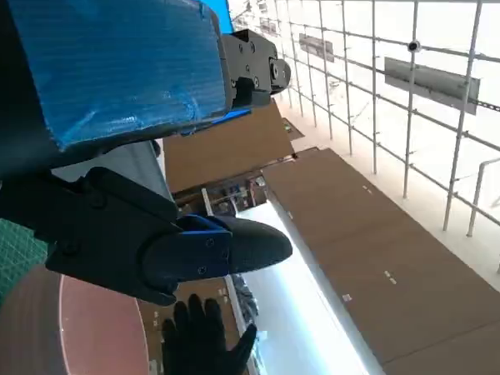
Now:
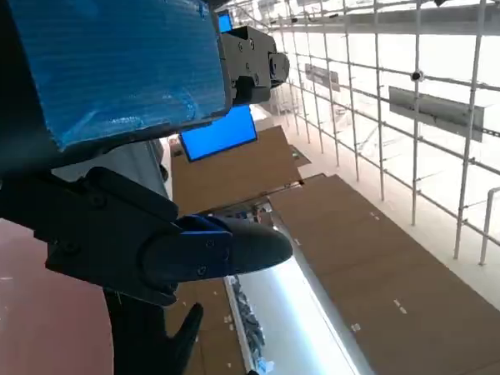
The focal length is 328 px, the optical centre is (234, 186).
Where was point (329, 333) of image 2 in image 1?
[321, 304]
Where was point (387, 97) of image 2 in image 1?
[382, 68]
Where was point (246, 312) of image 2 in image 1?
[240, 285]
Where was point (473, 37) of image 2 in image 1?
[474, 4]
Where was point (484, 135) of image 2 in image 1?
[478, 108]
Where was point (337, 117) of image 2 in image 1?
[331, 89]
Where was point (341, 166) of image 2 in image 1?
[334, 139]
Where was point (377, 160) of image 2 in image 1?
[370, 133]
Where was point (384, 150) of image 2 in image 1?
[378, 123]
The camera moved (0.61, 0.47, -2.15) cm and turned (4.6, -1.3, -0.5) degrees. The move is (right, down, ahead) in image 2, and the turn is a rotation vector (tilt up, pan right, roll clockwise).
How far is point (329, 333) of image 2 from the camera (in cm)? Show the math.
Same point in image 1: (321, 304)
Lens distortion: small
With the camera's turn undone = (321, 304) rotated by (-4.6, 1.3, 0.5) degrees = (331, 336)
Shift in y = 336 − 333 = 3 px, too small to triangulate
Depth by eye ≈ 257.8 cm
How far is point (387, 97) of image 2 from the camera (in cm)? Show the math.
Same point in image 1: (382, 68)
Lens distortion: small
With the camera's turn undone = (382, 68) rotated by (-4.6, 1.3, 0.5) degrees = (388, 97)
Shift in x = 388 − 387 = 1 px, too small to triangulate
Depth by eye ≈ 362.4 cm
